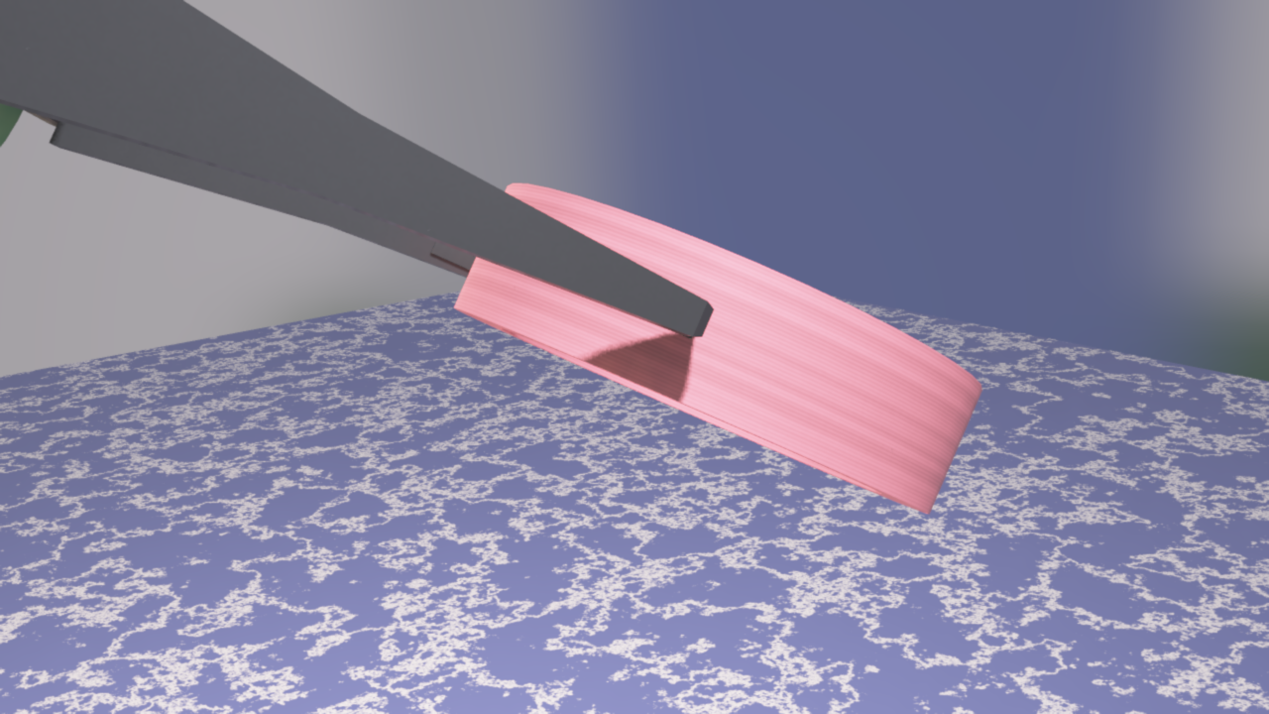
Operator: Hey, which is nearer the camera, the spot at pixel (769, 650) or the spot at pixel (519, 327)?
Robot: The spot at pixel (519, 327) is closest.
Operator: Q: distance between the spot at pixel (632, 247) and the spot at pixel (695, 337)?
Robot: It's about 0.018 m.
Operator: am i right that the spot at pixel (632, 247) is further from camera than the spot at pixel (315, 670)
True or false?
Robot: False
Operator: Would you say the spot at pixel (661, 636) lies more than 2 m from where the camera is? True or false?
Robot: True
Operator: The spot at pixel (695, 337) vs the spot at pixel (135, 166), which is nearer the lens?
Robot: Should be the spot at pixel (695, 337).
